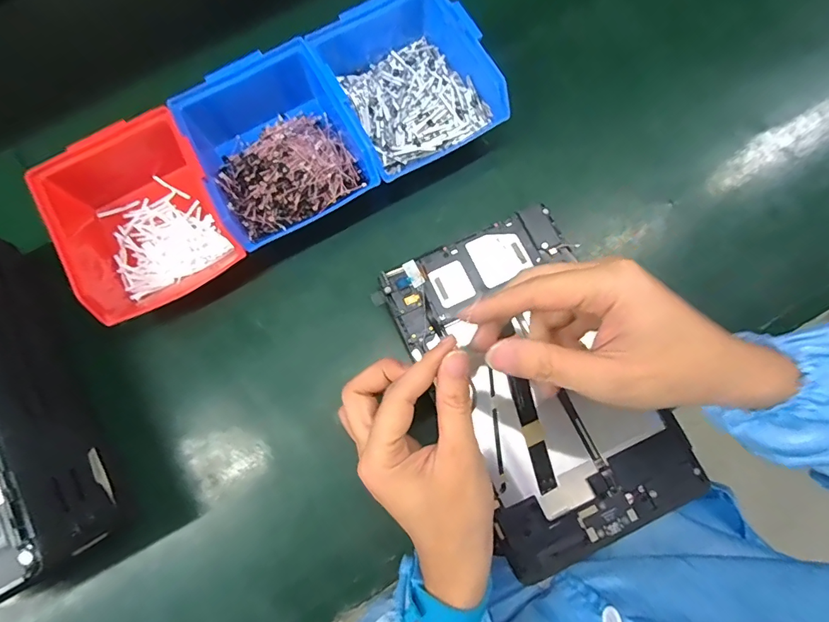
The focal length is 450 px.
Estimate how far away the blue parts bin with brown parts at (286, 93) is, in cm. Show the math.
Endpoints: (230, 63), (315, 220)
Actual span ~ 15.1 cm
Apparent span = sqrt((315 - 230)**2 + (220 - 63)**2) = 179 px
Distance = focal length * actual span / apparent span = 450 * 15.1 / 179 = 38.0 cm
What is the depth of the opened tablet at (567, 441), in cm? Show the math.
Endpoints: (463, 238), (614, 543)
Actual span ~ 25.6 cm
Apparent span = sqrt((614 - 463)**2 + (543 - 238)**2) = 340 px
Distance = focal length * actual span / apparent span = 450 * 25.6 / 340 = 33.9 cm
